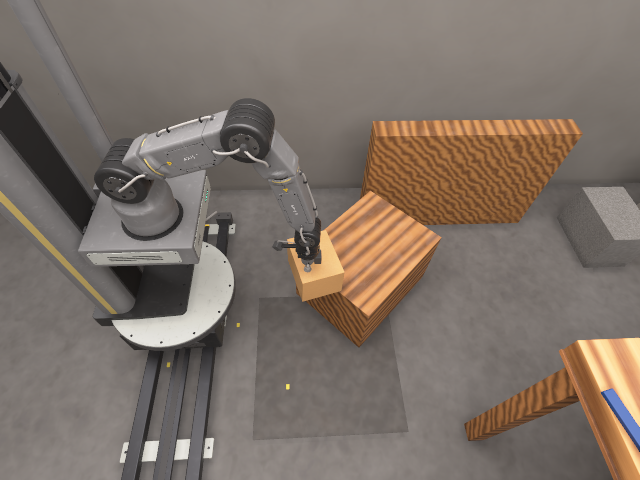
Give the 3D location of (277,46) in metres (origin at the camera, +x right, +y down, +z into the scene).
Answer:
(-0.155, -0.703, 1.371)

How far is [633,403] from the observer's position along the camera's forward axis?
676mm

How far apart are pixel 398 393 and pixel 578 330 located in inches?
32.29

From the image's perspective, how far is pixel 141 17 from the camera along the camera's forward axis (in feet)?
4.164

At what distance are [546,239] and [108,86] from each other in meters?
2.043

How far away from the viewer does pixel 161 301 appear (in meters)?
1.294

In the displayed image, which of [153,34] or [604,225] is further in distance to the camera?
[604,225]

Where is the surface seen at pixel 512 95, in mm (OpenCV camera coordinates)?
(811, -608, 1588)

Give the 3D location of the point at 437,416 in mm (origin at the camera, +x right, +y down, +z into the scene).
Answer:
(421, 632, 1351)

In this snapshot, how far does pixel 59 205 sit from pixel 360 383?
43.74 inches

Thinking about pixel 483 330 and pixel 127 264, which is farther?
pixel 483 330

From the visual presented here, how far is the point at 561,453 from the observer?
1.293 m

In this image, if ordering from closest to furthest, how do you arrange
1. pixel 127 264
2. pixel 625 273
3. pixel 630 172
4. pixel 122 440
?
pixel 127 264, pixel 122 440, pixel 625 273, pixel 630 172

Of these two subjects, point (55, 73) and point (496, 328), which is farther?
point (496, 328)

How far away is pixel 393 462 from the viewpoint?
1.264 meters

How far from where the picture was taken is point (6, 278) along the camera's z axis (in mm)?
1627

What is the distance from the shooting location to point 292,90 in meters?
1.517

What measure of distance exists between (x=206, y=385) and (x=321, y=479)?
19.77 inches

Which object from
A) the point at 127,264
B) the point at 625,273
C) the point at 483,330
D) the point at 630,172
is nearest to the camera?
the point at 127,264

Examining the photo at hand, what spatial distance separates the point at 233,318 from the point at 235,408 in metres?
0.348

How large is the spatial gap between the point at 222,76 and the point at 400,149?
74.2 cm

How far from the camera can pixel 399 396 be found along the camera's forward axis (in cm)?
138.3

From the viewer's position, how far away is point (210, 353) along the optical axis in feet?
4.663
